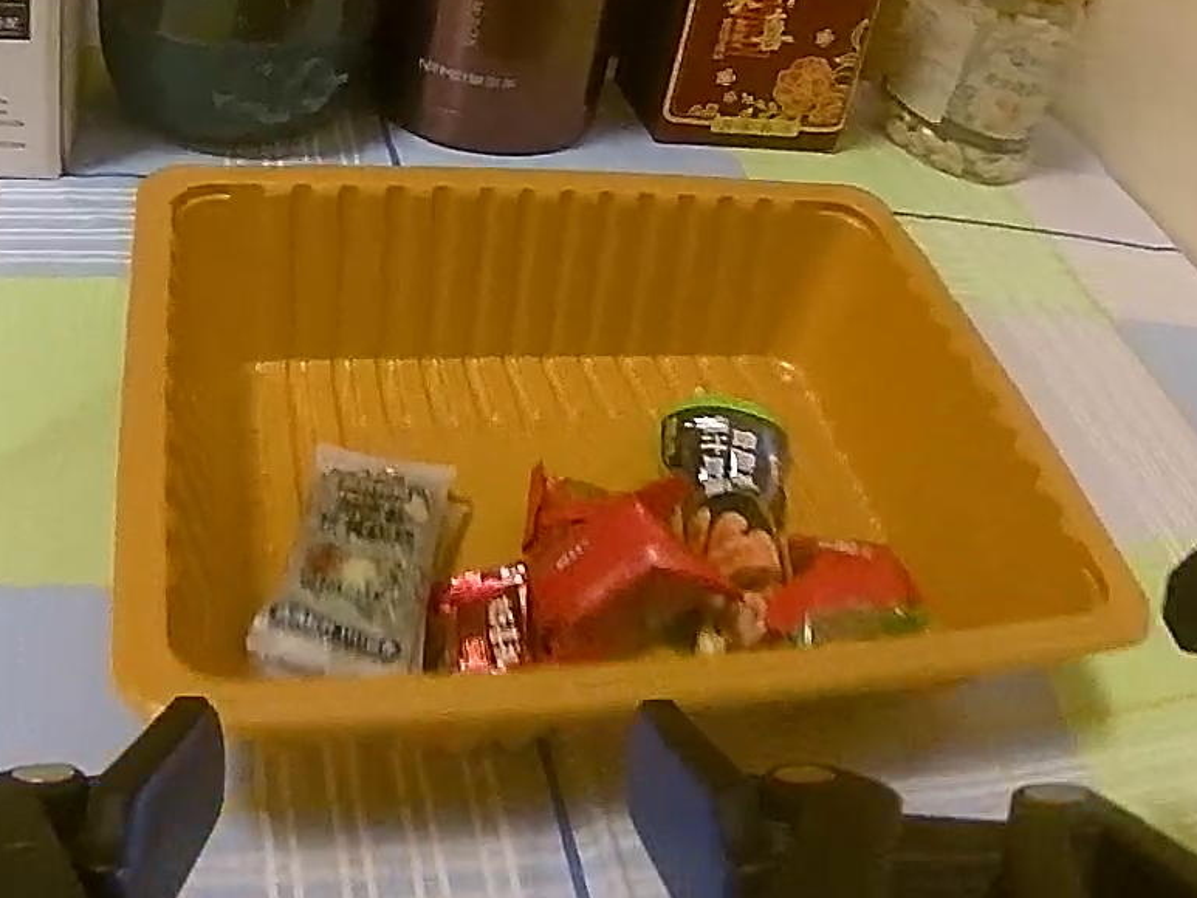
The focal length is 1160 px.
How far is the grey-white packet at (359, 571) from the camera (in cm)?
31.4
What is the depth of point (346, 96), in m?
0.506
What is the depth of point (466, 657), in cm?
30.4
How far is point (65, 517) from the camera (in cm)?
33.5
